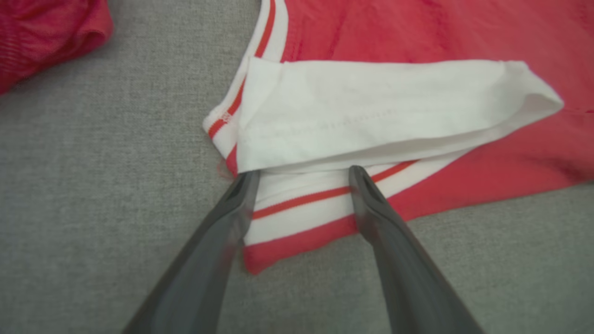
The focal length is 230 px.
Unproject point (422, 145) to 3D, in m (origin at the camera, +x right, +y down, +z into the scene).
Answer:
(0.057, -0.006, 0.102)

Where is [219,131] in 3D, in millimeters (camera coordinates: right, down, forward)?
(-34, -12, 99)

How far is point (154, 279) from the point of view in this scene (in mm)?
82

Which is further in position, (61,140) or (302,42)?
(302,42)

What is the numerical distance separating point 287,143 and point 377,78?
0.052 m

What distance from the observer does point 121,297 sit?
0.258 feet

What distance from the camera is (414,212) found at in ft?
0.359

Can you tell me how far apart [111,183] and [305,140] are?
80 mm

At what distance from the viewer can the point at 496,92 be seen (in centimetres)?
10.3

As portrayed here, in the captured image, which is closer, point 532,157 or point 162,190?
point 162,190

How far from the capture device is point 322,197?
0.333ft

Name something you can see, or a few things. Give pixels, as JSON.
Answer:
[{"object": "striped sleeve band", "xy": [301, 203]}]

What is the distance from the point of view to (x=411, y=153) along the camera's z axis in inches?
4.18

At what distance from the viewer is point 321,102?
100mm

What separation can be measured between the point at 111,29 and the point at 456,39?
0.653 ft

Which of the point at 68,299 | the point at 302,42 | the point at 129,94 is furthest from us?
the point at 302,42

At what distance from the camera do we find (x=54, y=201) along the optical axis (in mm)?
81

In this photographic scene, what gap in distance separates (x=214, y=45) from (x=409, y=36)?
119 millimetres
